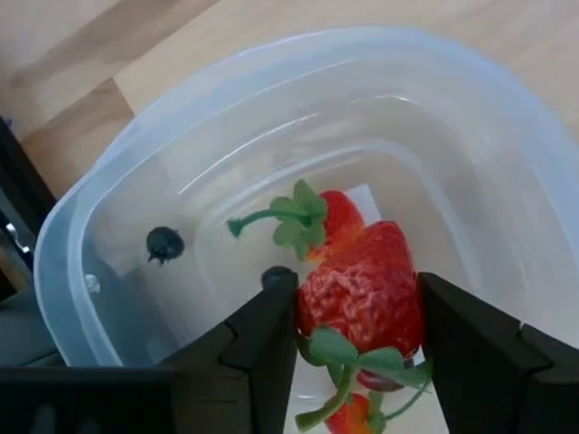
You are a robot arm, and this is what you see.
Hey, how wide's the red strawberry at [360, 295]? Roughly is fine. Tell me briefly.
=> 0.03 meters, roughly.
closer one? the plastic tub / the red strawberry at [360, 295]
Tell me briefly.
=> The red strawberry, it seems.
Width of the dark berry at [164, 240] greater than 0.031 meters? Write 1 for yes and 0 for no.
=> 0
